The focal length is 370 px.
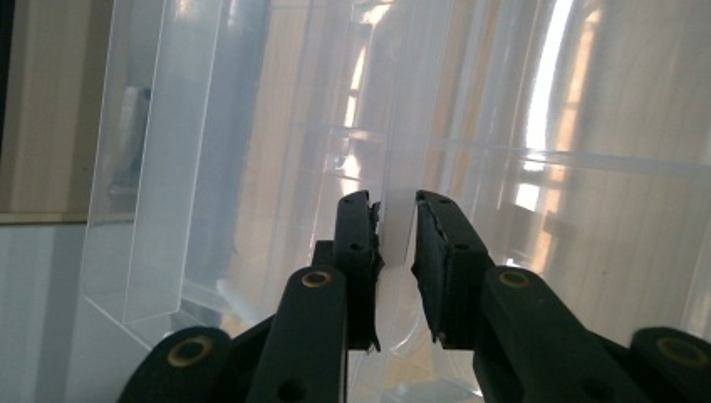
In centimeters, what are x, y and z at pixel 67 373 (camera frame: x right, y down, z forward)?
(-90.5, 54.2, 113.5)

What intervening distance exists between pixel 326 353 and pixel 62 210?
133.8 centimetres

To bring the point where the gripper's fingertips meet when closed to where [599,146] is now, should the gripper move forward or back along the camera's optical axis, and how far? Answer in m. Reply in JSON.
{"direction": "forward", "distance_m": 0.104}

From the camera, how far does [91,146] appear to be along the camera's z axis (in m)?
1.102

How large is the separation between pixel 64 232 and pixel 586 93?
4.332 feet

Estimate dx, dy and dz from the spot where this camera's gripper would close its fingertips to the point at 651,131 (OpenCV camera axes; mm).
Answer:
(159, -47, 92)

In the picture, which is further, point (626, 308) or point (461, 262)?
point (626, 308)

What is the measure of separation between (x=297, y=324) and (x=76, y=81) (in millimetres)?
1320

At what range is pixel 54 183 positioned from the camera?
1.048 meters

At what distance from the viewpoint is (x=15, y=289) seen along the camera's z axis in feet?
3.281

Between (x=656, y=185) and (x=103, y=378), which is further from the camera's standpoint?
(x=103, y=378)

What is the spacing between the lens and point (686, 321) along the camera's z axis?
19.6cm

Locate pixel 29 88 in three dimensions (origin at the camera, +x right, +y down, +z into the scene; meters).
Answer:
(-0.876, -0.302, 0.969)

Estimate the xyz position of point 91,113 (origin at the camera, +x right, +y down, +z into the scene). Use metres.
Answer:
(-0.797, -0.263, 1.086)

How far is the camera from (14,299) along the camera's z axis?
100.1 cm

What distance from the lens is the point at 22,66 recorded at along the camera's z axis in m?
0.954

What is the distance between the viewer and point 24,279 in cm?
100.9

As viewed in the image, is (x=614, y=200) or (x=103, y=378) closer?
(x=614, y=200)

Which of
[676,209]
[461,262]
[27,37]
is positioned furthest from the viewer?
[27,37]

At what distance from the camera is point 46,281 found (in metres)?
1.049

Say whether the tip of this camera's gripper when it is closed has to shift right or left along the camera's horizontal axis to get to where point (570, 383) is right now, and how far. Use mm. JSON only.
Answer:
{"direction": "right", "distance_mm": 20}

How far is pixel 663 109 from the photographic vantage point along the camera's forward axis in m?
0.204

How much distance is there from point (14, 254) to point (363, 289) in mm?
1305

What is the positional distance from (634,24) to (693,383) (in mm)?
232

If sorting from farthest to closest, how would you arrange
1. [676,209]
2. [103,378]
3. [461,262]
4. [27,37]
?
1. [103,378]
2. [27,37]
3. [676,209]
4. [461,262]

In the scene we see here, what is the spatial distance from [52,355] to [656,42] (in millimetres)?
1511

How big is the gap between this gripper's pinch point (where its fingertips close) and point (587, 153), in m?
0.174
